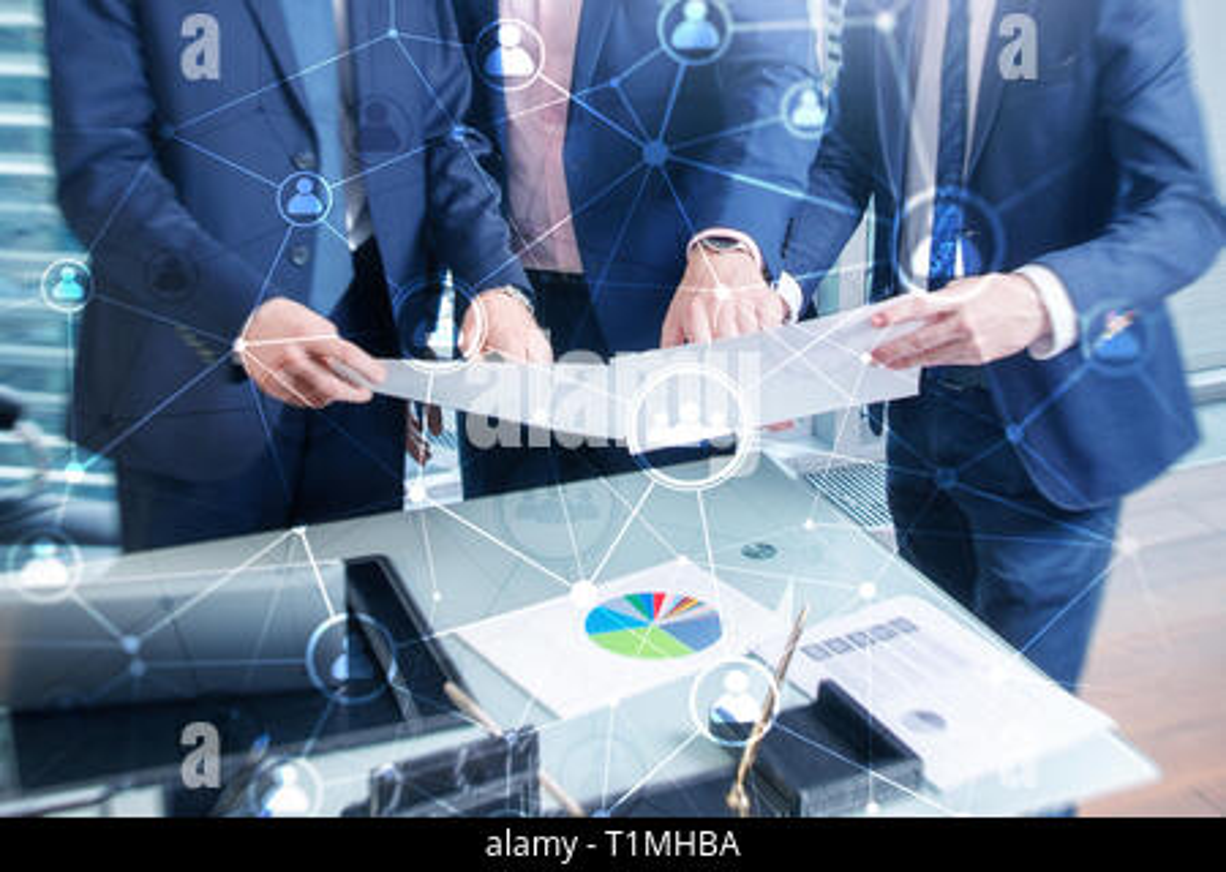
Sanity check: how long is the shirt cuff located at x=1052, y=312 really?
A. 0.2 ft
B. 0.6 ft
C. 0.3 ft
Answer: C. 0.3 ft
